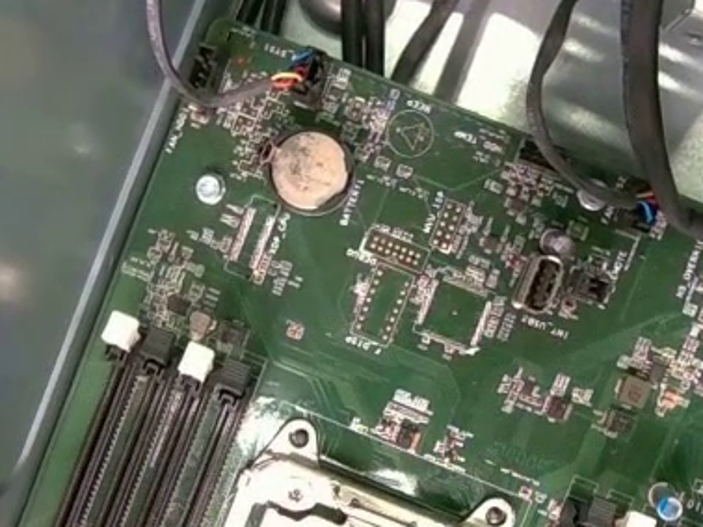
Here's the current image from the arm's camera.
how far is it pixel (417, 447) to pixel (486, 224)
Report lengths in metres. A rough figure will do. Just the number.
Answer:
0.06
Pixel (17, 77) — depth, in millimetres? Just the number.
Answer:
133
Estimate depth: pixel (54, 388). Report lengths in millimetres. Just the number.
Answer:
197
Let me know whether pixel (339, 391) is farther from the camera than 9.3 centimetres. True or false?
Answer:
true
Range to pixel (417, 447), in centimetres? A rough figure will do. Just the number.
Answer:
19
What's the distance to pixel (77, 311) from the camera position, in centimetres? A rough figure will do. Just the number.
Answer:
19
